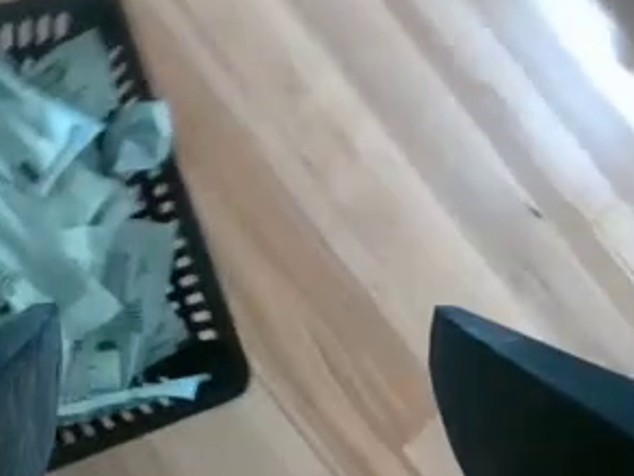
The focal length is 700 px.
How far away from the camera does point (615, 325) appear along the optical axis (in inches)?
14.83

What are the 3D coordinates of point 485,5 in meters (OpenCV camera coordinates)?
(0.085, -0.121, 0.383)

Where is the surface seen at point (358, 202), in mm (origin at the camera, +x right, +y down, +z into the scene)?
(17, -17, 332)

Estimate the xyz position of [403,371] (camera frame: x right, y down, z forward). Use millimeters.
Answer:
(36, 58, 326)

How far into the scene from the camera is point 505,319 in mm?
352

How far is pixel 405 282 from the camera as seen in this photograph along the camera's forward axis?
33.4 centimetres

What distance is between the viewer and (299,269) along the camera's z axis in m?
0.31

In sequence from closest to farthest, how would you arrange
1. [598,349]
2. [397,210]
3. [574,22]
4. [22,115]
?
[22,115] → [397,210] → [598,349] → [574,22]

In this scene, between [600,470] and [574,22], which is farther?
[574,22]

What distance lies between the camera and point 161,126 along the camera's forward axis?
229mm

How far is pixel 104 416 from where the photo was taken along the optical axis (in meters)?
0.23

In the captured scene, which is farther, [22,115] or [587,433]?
[22,115]

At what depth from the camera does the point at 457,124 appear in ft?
1.19

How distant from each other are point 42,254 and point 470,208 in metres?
0.21

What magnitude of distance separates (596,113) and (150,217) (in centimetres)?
25.9

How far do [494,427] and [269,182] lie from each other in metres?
0.23

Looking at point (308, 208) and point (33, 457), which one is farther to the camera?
point (308, 208)

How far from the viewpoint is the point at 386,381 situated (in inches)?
12.65

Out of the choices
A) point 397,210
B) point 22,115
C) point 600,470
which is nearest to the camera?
point 600,470

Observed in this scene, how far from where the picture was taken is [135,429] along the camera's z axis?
22.4 cm

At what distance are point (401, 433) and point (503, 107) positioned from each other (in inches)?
6.70

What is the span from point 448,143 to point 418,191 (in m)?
0.03

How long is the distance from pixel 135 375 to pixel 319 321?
94mm
